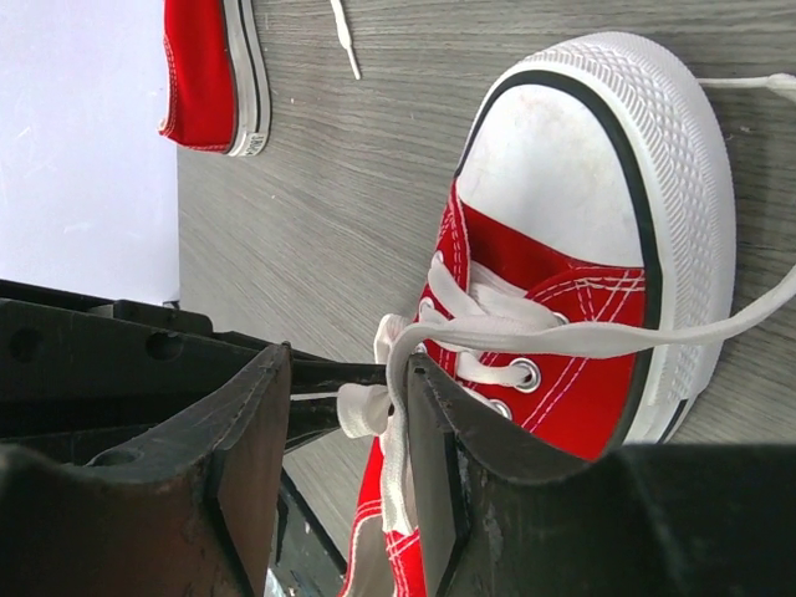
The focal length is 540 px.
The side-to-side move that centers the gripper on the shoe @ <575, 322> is 6.1 centimetres to the right.
